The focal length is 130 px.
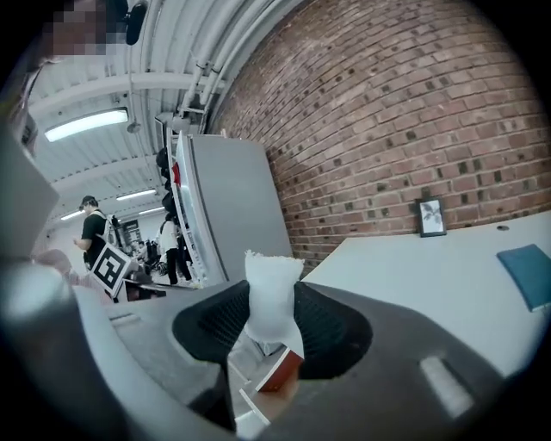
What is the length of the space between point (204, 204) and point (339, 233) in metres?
0.736

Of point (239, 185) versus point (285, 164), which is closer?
point (239, 185)

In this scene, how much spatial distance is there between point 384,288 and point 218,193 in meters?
0.750

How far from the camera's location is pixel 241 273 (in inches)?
26.09

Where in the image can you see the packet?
(271, 294)

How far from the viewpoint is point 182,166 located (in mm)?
566

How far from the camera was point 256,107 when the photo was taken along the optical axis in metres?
0.905

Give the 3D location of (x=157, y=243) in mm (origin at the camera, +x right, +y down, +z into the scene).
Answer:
(-4732, 975, 4318)

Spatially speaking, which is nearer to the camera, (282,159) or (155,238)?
(282,159)

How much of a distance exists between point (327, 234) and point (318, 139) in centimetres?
55.4

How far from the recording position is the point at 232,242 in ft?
2.157

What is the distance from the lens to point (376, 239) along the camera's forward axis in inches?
20.31

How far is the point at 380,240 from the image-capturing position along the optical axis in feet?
1.601

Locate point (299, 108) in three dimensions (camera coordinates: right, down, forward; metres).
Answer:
(0.167, -0.680, 0.651)

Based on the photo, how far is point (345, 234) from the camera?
66.5cm

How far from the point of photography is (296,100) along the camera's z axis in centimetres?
64.1

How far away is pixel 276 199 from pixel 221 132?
108.7 cm
